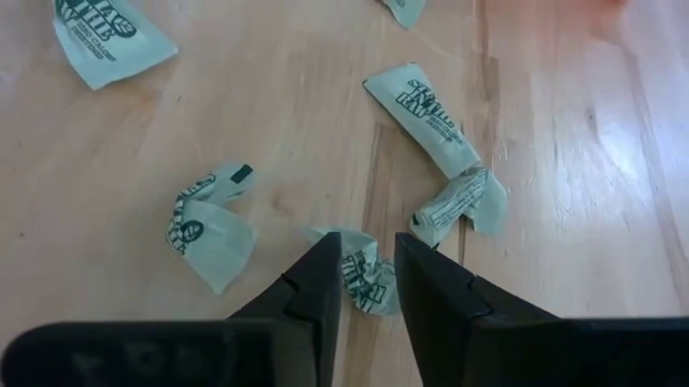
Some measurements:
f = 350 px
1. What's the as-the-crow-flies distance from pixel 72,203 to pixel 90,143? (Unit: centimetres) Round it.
About 2 cm.
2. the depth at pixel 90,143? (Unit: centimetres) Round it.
Its depth is about 12 cm.
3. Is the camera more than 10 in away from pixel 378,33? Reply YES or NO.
NO.
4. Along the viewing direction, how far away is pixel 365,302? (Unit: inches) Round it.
5 in, roughly.
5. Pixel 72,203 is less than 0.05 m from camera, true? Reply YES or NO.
NO.
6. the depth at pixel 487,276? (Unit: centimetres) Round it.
15 cm, roughly.
